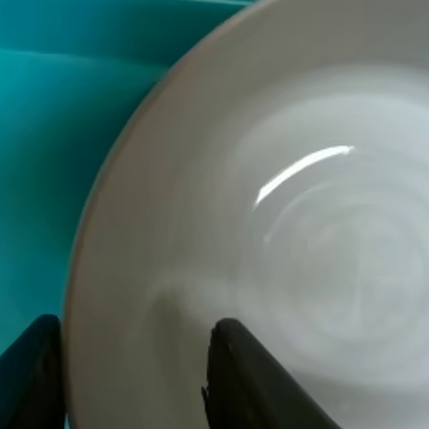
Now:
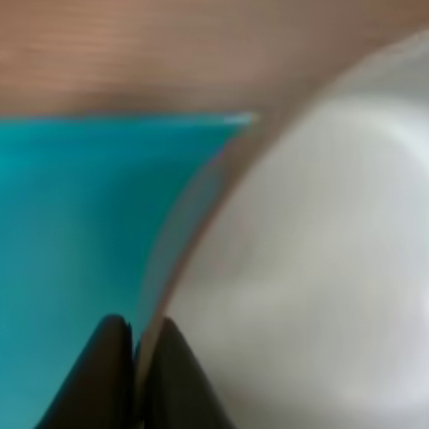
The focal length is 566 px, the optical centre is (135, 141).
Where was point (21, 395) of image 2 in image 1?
out of view
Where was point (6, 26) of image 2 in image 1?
out of view
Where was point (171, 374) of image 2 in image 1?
on the gripper
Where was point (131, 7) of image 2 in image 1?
out of view
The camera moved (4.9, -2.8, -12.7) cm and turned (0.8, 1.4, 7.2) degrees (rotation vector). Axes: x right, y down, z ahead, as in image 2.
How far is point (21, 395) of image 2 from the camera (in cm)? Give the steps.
Match in image 1: out of view, so can't triangulate
Depth ≈ 25.8 cm
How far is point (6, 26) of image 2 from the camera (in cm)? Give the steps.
Match in image 1: out of view, so can't triangulate
Depth ≈ 26.3 cm
